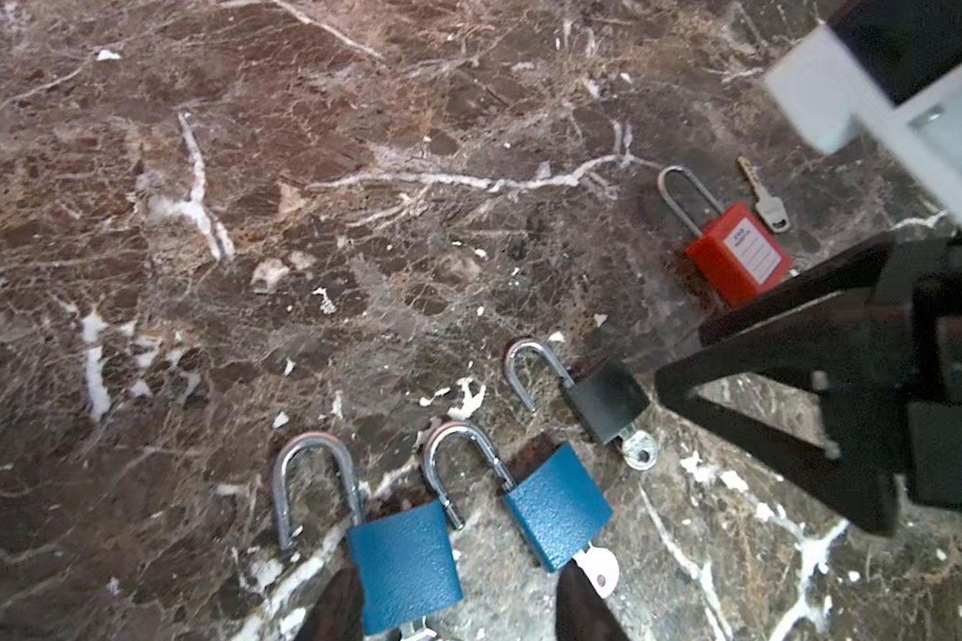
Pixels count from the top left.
- If the camera photo were rotated 180 degrees, which side of the small silver key located at (x=778, y=213) would the black padlock located at (x=609, y=402) appear on: left or right?
- right
- If the gripper moved left, as seen from its wrist camera, would that carry it toward the red padlock located at (x=738, y=255)?
- no
- To list the steel shackle located at (x=312, y=441) after the black padlock located at (x=609, y=402) when naming things across the image from one edge to the other, which edge, right or left, do you begin at?
- right
- Would shoving the red padlock located at (x=738, y=255) leftward bring it closer to the middle of the picture?
- yes
- In the camera view, is neither 'the gripper is right of the small silver key located at (x=778, y=213)' nor 'the small silver key located at (x=778, y=213) is left of the gripper' false?
- no
- To set a sponge in the same half of the image as the steel shackle located at (x=312, y=441), should the robot put it in the left or right half?
- left
